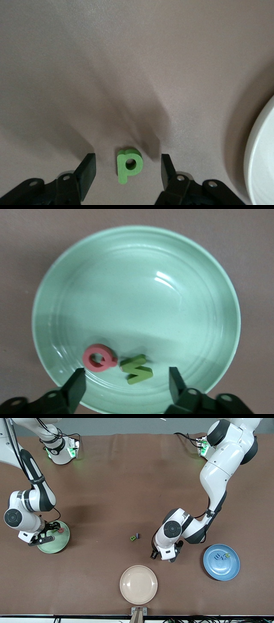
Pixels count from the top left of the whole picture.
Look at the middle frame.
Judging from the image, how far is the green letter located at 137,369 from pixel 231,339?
10.3 centimetres.
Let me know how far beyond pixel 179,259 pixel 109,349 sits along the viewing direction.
3.4 centimetres.
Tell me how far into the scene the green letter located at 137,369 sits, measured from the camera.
18.7 centimetres.
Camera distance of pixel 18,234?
15.7 centimetres.
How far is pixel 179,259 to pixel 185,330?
7.5 centimetres.
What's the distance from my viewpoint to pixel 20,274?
16.8 centimetres.
